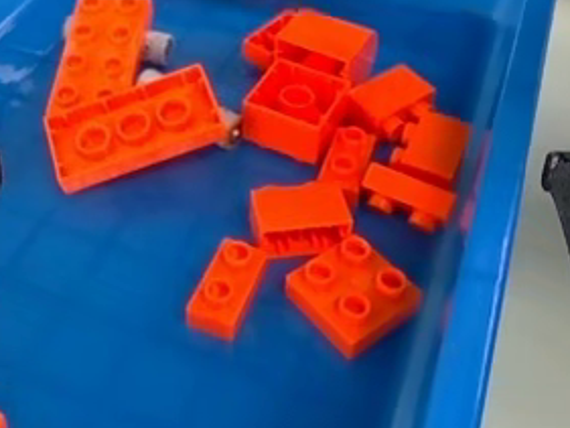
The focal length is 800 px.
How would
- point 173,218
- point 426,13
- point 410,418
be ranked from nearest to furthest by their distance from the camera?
point 410,418 → point 173,218 → point 426,13

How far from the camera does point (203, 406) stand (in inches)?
8.73

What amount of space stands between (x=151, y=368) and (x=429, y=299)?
83 mm

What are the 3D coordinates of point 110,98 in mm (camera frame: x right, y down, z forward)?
(-61, -40, 274)

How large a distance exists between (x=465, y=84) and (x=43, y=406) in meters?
0.199

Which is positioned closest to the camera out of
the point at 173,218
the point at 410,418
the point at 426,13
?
the point at 410,418

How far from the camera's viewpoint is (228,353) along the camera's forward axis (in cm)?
23.3

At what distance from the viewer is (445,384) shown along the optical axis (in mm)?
170

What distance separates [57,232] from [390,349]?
0.109 meters

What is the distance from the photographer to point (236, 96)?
0.308m

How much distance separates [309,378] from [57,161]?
107 mm

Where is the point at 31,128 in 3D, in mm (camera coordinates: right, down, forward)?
(-94, -31, 287)

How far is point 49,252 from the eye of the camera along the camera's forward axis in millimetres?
251

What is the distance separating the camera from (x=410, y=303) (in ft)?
0.777

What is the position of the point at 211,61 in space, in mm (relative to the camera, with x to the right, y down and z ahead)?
(-30, -62, 322)

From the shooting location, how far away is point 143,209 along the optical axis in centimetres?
26.6

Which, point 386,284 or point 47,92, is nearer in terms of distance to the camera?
point 386,284

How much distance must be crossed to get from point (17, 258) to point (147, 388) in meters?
0.062

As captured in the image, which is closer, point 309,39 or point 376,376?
point 376,376

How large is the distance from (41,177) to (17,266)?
0.127ft

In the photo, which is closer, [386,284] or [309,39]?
[386,284]

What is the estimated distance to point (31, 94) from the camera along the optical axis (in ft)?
0.986

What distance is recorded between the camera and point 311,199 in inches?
10.12
